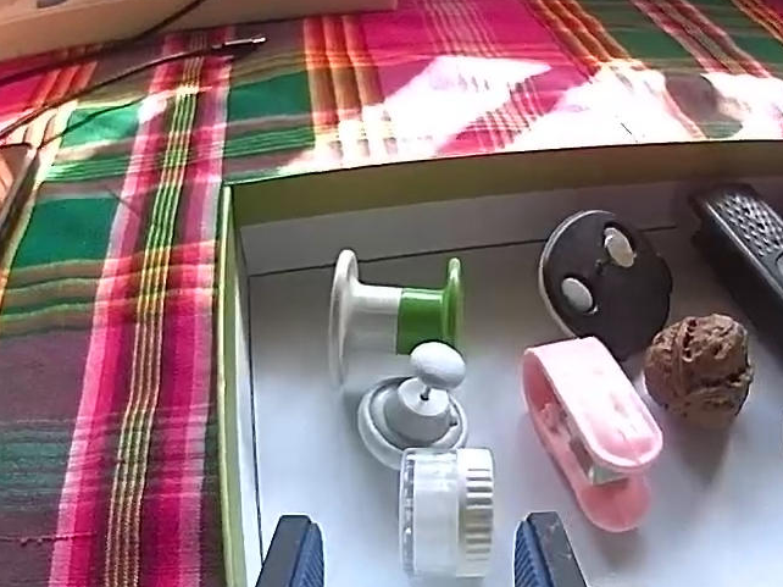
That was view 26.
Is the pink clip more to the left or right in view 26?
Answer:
right
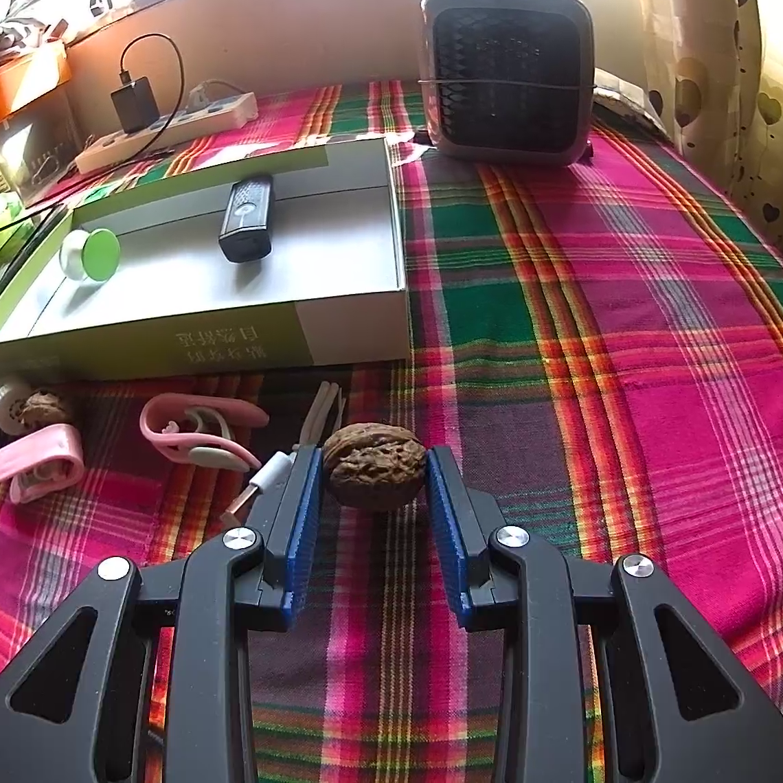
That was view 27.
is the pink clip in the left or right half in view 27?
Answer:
left
